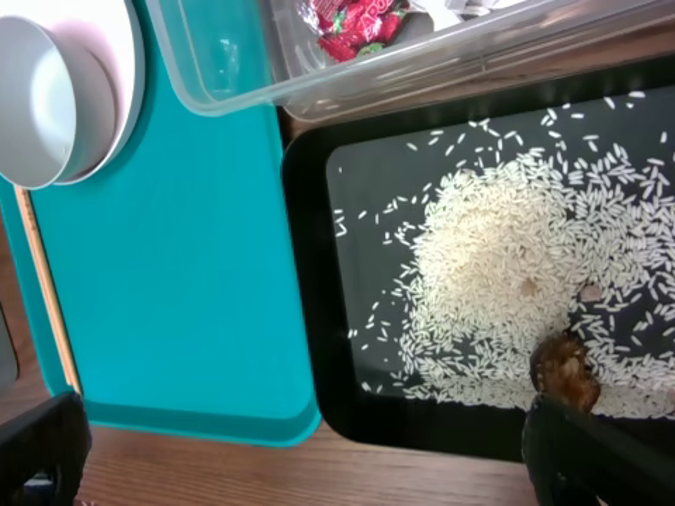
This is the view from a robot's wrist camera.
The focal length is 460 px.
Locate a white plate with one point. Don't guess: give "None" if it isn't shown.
column 125, row 70
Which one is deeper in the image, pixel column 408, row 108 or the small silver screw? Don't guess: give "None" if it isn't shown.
None
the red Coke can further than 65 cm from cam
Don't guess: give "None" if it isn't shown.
None
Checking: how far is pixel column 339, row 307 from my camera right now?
Approx. 30.4 cm.
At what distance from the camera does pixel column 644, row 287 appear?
Approx. 23.9 cm.
